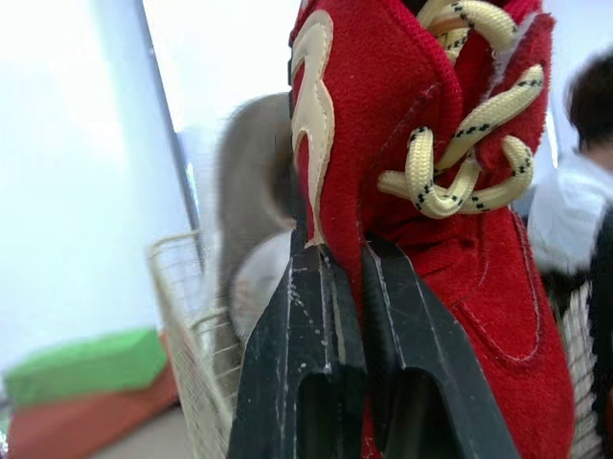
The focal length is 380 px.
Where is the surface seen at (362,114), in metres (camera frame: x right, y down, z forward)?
(0.011, -0.023, 0.075)

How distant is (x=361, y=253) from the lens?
0.080 meters

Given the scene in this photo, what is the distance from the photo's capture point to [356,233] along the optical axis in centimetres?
8.0

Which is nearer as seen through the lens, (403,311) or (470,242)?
(403,311)

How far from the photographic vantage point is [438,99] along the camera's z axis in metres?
0.071

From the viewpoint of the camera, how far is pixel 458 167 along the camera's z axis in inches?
3.21

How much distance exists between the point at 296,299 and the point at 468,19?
0.207ft

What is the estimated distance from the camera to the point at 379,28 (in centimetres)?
7.2

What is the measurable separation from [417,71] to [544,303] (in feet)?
0.247

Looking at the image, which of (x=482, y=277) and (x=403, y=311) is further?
(x=482, y=277)

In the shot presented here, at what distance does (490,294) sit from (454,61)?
5.5cm

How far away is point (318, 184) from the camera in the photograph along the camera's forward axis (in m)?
0.081

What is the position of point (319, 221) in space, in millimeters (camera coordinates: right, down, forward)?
(2, -2, 84)

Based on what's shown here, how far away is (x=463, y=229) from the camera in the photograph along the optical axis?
0.299 ft

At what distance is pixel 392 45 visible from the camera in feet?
0.231

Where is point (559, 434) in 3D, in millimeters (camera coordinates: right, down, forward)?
(61, 50, 91)

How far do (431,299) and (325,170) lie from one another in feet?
0.109

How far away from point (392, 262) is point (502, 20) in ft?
0.166

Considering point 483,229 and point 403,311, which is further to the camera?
point 483,229

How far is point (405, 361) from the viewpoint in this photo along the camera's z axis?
58mm

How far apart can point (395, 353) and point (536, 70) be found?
59 millimetres
